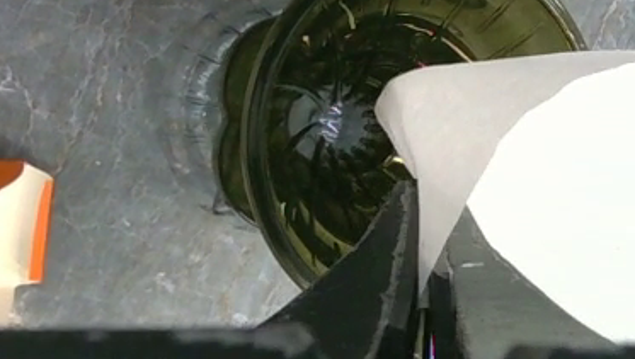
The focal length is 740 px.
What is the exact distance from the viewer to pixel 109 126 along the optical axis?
1.089 feet

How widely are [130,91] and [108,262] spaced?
0.075m

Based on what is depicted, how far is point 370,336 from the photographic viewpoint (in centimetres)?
7.7

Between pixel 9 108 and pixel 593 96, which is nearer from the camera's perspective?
pixel 593 96

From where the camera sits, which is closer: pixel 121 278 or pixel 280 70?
pixel 280 70

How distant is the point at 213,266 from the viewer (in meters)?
0.354

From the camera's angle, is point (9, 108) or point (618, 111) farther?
point (9, 108)

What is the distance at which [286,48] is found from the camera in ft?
0.584

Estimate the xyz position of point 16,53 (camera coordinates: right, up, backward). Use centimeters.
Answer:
(-12.1, 5.2, -31.7)

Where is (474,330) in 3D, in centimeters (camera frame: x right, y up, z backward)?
(1.6, -1.6, -7.6)

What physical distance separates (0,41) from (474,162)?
0.249 metres

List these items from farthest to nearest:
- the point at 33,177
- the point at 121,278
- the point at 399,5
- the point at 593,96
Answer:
the point at 121,278 → the point at 33,177 → the point at 399,5 → the point at 593,96

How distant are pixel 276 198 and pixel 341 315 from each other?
0.340 feet

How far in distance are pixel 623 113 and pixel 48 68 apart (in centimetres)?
25.8

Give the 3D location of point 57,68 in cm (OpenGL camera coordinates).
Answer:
(-10.7, 4.7, -32.3)

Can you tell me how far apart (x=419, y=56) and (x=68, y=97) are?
6.52 inches

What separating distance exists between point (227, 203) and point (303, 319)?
26.4 cm

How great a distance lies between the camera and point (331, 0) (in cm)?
18.3

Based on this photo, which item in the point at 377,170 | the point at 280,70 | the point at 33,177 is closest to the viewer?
the point at 280,70

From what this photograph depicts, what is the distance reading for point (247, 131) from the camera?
18.1cm

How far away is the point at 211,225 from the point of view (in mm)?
351

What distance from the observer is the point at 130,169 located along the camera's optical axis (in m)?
0.337

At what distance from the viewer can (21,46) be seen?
1.041 ft
